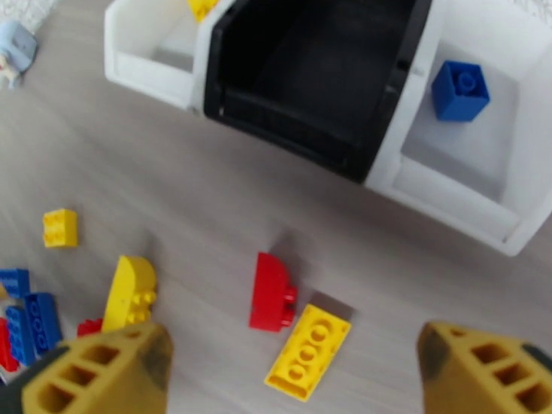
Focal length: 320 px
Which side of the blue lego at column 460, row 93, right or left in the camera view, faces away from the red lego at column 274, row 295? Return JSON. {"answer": "right"}
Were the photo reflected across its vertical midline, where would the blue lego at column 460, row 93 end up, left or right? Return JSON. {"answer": "left"}
